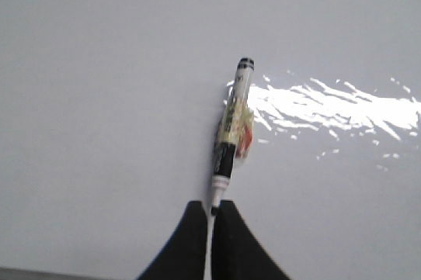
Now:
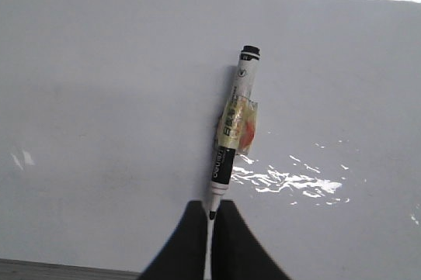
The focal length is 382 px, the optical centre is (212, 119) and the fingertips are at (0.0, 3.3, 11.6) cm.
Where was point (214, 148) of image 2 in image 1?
[214, 152]
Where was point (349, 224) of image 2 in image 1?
[349, 229]
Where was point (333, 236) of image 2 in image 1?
[334, 241]
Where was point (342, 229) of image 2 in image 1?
[343, 234]
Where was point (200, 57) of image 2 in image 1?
[201, 75]
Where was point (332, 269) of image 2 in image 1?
[336, 277]
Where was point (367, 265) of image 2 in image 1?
[372, 273]
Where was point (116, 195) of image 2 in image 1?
[118, 198]
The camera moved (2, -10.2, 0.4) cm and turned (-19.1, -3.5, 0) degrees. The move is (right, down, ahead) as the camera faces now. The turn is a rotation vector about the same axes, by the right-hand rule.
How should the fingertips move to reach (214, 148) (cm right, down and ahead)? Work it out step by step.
Match in image 1: (214, 152)
Lens distortion: small
With the camera's turn undone = (214, 152) rotated by (19.1, 3.5, 0) degrees = (238, 22)
Parallax in y = 22 - 148 = -126 px
Pixels from centre = 22 - 119 = -97 px
Depth = (focal length * move down - pixels from centre * move ahead) / parallax = (382 * (-10.2) - (-97) * 0.4) / (-126) = (-3896.4 - (-38.8)) / (-126) = -3857.6 / (-126) = 30.6 cm
Right of the camera = (x - centre x) * depth / focal length = (214 - 212) * 30.6 / 382 = 0.2 cm
Down from the camera = (y - centre y) * depth / focal length = (148 - 119) * 30.6 / 382 = 2.3 cm
Offset = (right, down, depth) - fingertips = (0.2, 2.3, 30.6) - (0.0, 3.3, 11.6) = (0.2, -1.0, 19.0) cm
Between the fingers? no
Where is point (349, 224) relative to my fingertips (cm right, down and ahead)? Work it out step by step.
Match in image 1: (349, 229)
Lens distortion: small
With the camera's turn undone = (349, 229) rotated by (19.1, 3.5, 0) degrees = (370, 100)
Parallax in y = 100 - 224 = -124 px
Pixels from centre = 100 - 119 = -19 px
Depth = (focal length * move down - pixels from centre * move ahead) / parallax = (382 * (-10.2) - (-19) * 0.4) / (-124) = (-3896.4 - (-7.6)) / (-124) = -3888.8 / (-124) = 31.4 cm
Right of the camera: about 11.1 cm
Down from the camera: about 8.6 cm
Offset = (right, down, depth) - fingertips = (11.1, 8.6, 31.4) - (0.0, 3.3, 11.6) = (11.1, 5.3, 19.8) cm
Between the fingers? no
